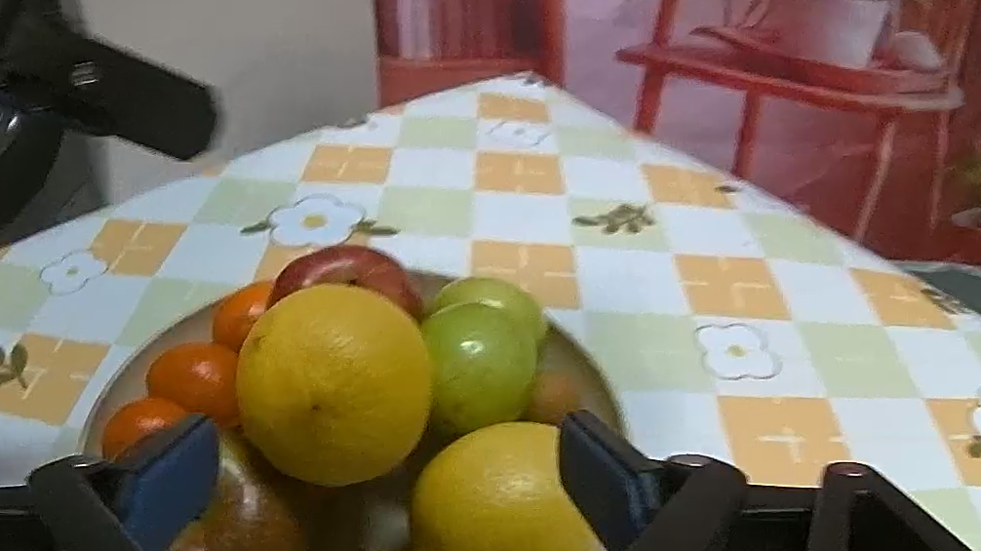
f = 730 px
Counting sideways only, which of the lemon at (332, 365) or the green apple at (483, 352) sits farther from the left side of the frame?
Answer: the green apple
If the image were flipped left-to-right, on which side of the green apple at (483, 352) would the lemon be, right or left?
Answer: right
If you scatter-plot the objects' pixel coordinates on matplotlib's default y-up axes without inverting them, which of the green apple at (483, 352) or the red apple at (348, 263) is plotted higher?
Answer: the green apple
